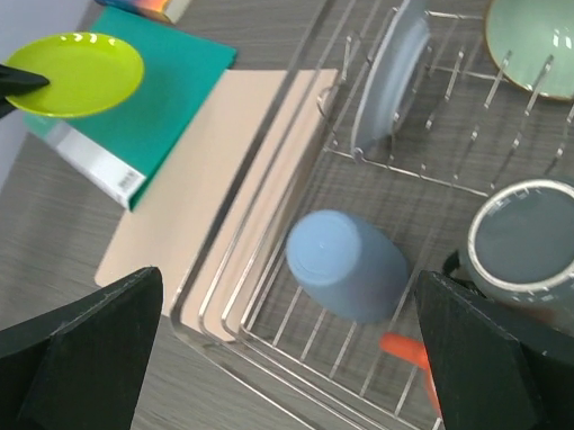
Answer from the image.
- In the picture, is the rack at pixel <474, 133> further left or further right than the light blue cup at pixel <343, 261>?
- right
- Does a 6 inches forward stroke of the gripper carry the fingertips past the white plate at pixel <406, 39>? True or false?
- false
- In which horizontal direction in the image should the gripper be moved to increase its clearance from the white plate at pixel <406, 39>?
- left
